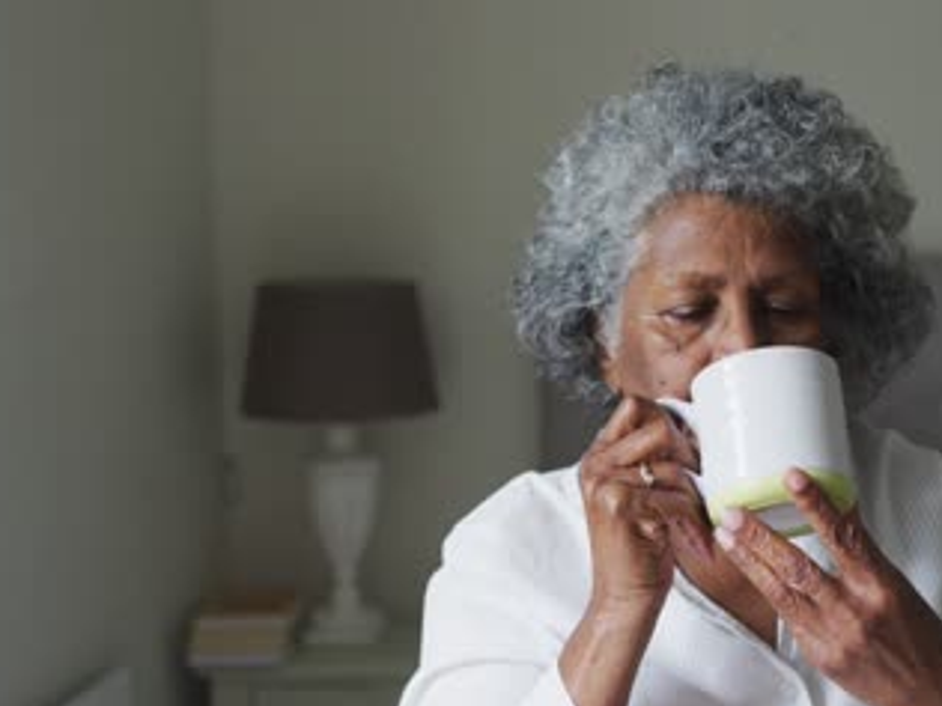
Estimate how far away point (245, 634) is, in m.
2.637
